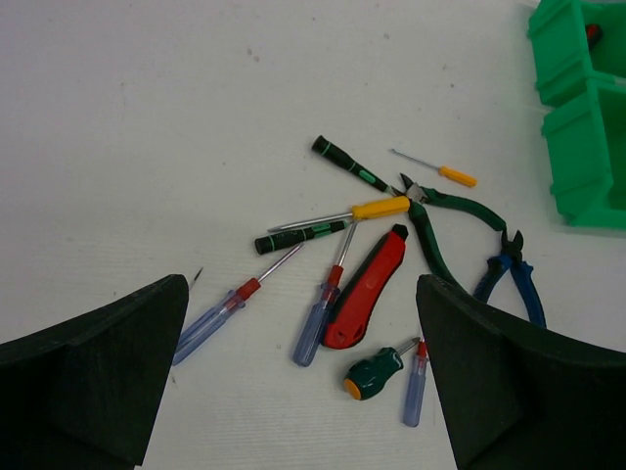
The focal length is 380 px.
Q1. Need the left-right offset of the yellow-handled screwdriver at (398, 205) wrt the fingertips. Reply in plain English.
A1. Roughly 0.10 metres to the right for the yellow-handled screwdriver at (398, 205).

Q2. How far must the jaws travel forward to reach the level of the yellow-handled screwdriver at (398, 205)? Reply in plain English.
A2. Around 0.21 metres to go.

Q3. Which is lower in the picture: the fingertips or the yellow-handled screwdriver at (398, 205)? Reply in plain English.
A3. In the picture, the fingertips appear lower than the yellow-handled screwdriver at (398, 205).

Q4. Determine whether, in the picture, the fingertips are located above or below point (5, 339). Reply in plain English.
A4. In the picture, the fingertips are above point (5, 339).

